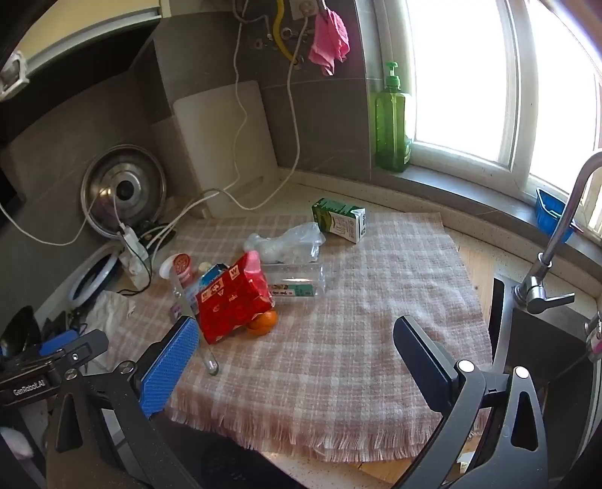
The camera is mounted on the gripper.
### How far do you reckon the spot at pixel (186, 244) is from the spot at pixel (278, 357)? Report lengths in millimeters.
389 mm

### Which one's further back, the spot at pixel (186, 244) or the spot at pixel (332, 327)?
the spot at pixel (186, 244)

### What's the camera depth reading for the spot at pixel (278, 357)? Report lengths in millimeters.
289 mm

### i need the depth for the spot at pixel (447, 270)
Report lengths in millimeters.
345 mm

### Determine the additional camera distance of the spot at pixel (313, 157) over the spot at pixel (274, 331). Report lengths in millimeters.
294 mm

### Does the gap between the lens and the spot at pixel (243, 202) exceed 400 mm? Write 1 for yes and 0 for no.
1

### Estimate the true distance between the spot at pixel (274, 331) and the spot at pixel (243, 202). Report lengths in millimeters.
439 mm

